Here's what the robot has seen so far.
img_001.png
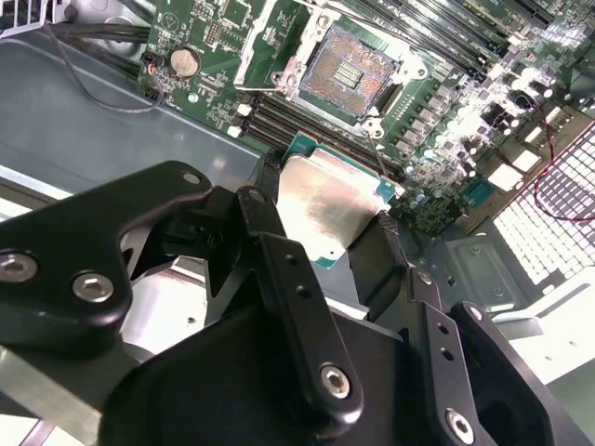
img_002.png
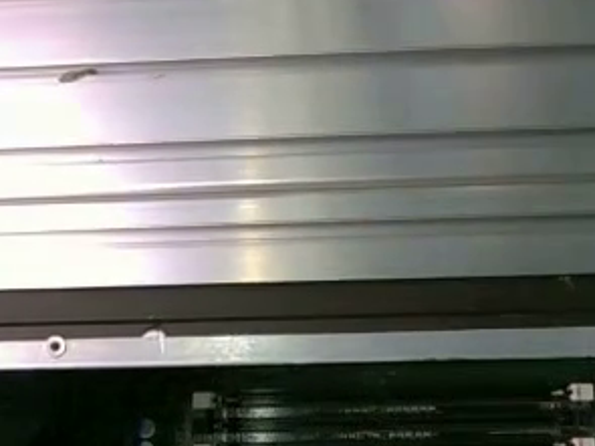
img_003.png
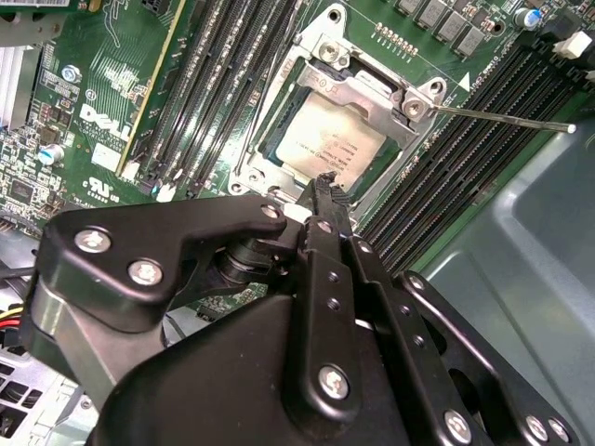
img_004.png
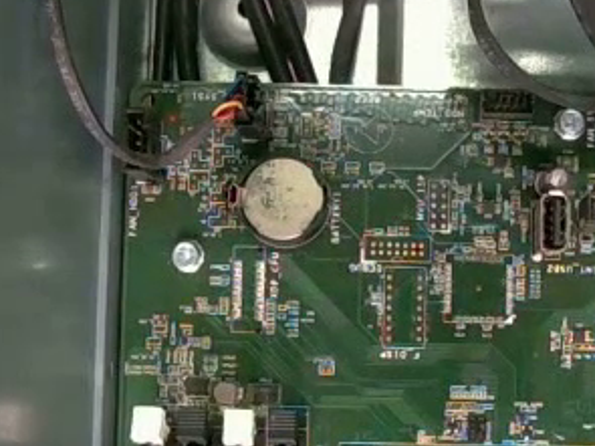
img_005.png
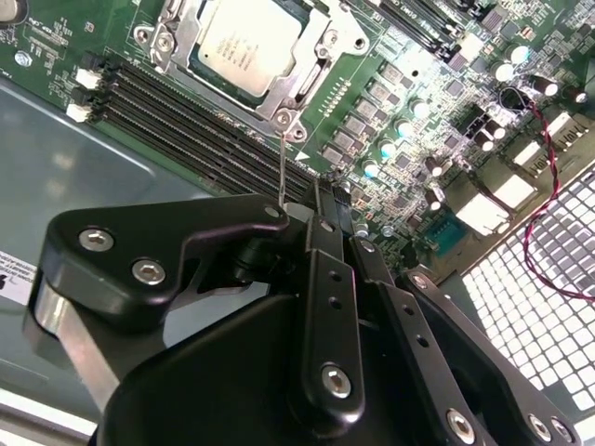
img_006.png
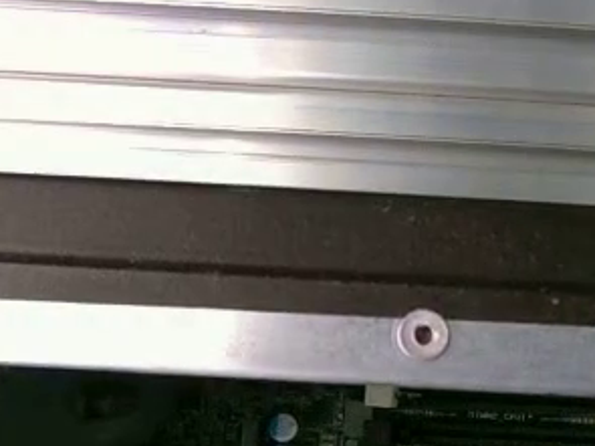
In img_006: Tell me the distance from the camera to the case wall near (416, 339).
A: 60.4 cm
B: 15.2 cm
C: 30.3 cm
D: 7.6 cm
D
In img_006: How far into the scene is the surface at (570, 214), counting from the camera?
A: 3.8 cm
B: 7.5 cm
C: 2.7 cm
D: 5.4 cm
B
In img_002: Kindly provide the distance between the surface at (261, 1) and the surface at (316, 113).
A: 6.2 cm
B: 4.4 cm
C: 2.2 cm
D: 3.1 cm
A
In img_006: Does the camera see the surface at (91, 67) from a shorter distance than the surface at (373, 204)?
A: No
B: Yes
A
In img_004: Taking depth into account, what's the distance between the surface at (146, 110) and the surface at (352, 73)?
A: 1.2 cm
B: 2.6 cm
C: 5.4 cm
C
